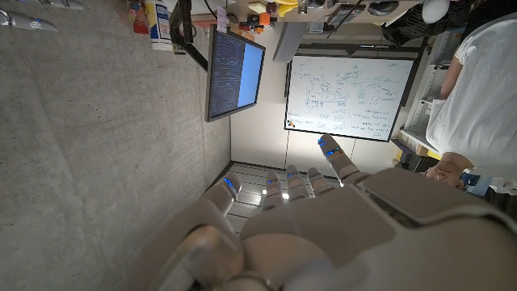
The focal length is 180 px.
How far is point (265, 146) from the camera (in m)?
2.663
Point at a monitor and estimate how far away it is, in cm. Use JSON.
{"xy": [236, 55], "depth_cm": 90.7}
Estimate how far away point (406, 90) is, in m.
1.777
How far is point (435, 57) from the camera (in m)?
1.693
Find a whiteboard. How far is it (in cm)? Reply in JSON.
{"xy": [345, 91], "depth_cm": 192.5}
